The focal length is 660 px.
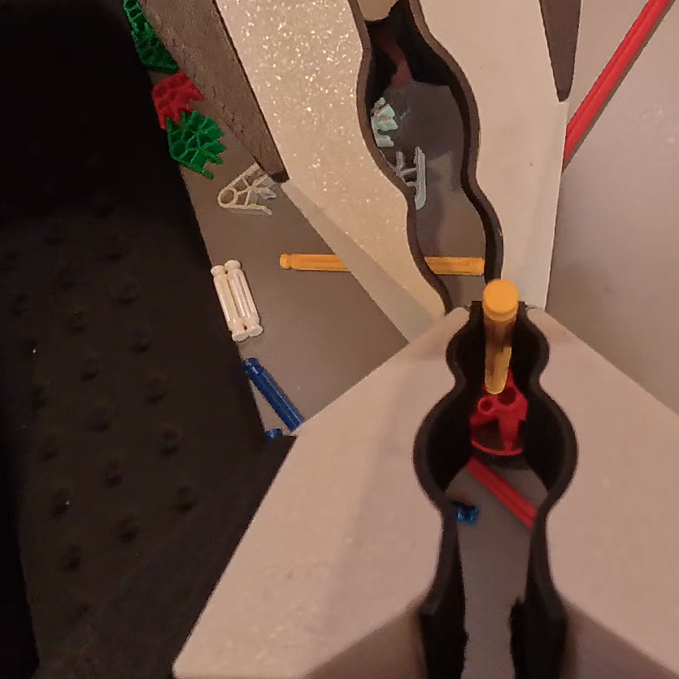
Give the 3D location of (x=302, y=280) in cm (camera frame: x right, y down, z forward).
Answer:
(-1.1, -2.3, 26.9)

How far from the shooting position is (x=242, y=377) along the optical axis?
0.866 feet

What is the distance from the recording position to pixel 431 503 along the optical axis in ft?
0.266

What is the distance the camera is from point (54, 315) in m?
0.294

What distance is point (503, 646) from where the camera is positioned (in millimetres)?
193

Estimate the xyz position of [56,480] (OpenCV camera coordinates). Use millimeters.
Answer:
(-98, 52, 269)

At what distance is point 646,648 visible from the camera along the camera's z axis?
0.193 ft

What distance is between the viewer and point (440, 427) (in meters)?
0.097

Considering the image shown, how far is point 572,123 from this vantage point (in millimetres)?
226

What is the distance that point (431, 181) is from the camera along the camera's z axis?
254 mm

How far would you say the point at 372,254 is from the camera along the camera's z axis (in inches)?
5.82

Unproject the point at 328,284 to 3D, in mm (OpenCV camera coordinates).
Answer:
(-1, -21, 263)
